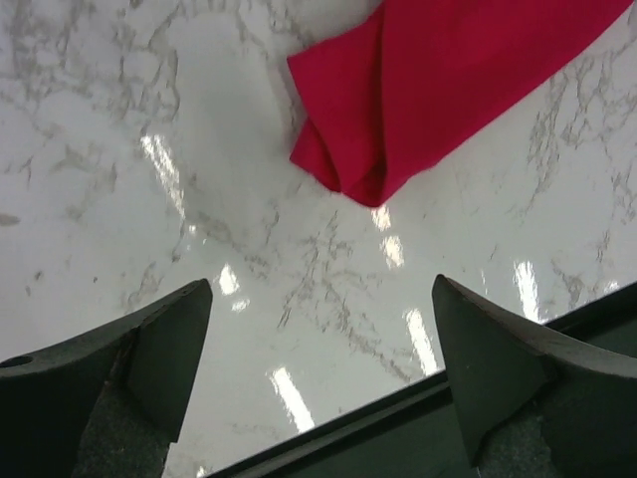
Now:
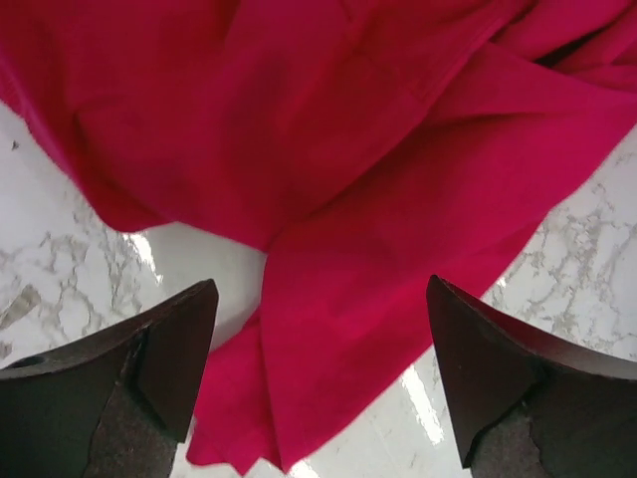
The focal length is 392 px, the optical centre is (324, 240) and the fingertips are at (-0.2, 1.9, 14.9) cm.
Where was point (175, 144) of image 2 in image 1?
out of view
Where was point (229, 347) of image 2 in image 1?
[348, 39]
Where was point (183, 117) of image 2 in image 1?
out of view
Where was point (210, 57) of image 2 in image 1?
out of view
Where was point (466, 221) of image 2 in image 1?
out of view
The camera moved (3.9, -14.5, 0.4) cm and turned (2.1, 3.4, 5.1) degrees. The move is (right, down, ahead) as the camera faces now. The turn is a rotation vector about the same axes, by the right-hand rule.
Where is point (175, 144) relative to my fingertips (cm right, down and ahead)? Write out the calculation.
Match in image 1: out of view, so can't triangulate
Estimated depth ≈ 14.6 cm
Right of the camera = (x - centre x) × depth / focal length = (175 - 324) × 14.6 / 392 = -5.5 cm
Down from the camera = (y - centre y) × depth / focal length = (144 - 240) × 14.6 / 392 = -3.6 cm
Offset = (right, down, depth) - fingertips = (-5.5, -3.6, 14.6) - (-0.2, 1.9, 14.9) = (-5.3, -5.5, -0.3) cm
Between the fingers? no
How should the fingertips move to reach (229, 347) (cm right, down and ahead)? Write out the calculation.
Match in image 1: (348, 39)
Lens distortion: small
Without the rotation = (348, 39) rotated by (-2.1, -3.4, -5.1) degrees = (308, 57)
Disparity in y = 57 - 347 = -290 px
Pixels from centre = 57 - 240 = -183 px
Depth = (focal length × move down - pixels from centre × move ahead) / disparity = (392 × (-14.5) - (-183) × 0.4) / (-290) = (-5684 - (-73.2)) / (-290) = -5610.8 / (-290) = 19.3 cm
Right of the camera = (x - centre x) × depth / focal length = (229 - 324) × 19.3 / 392 = -4.7 cm
Down from the camera = (y - centre y) × depth / focal length = (347 - 240) × 19.3 / 392 = 5.3 cm
Offset = (right, down, depth) - fingertips = (-4.7, 5.3, 19.3) - (-0.2, 1.9, 14.9) = (-4.5, 3.4, 4.4) cm
Between the fingers? no
